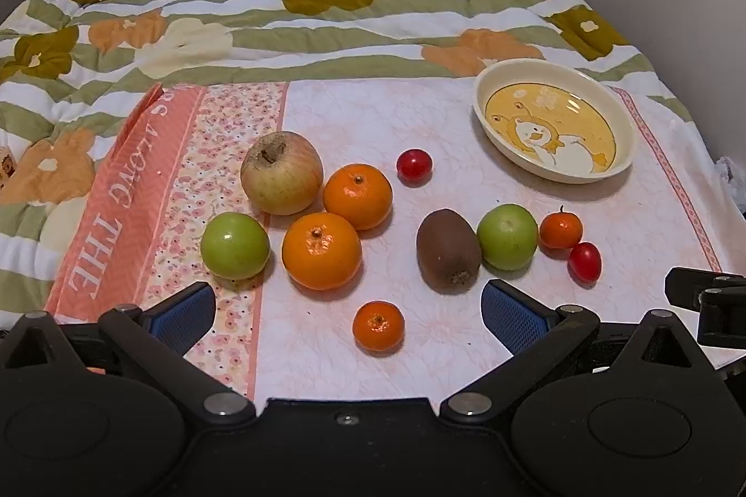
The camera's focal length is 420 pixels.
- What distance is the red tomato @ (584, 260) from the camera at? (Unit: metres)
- Looks like 0.309 m.
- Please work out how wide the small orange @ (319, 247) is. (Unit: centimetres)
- About 6.1 cm across.
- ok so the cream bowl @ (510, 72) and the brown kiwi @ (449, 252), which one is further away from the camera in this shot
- The cream bowl.
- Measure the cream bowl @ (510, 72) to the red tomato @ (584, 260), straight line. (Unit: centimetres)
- Roughly 26.8 cm.
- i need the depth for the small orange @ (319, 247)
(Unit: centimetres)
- 30.5 cm from the camera.
